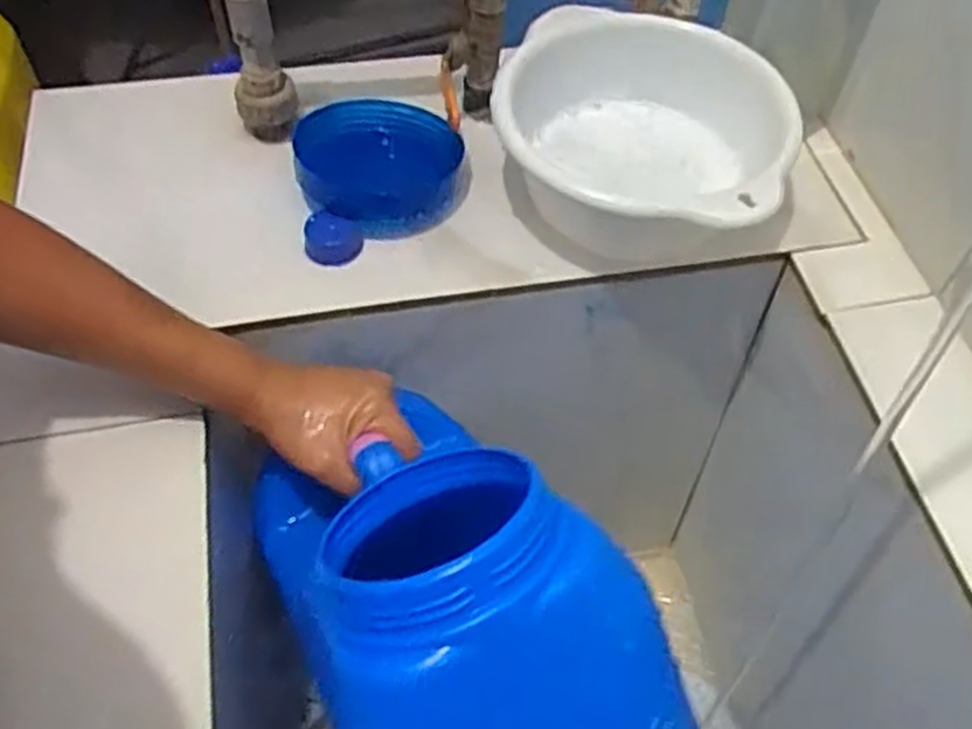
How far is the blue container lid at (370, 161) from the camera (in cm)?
65.2
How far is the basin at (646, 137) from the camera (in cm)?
63.0
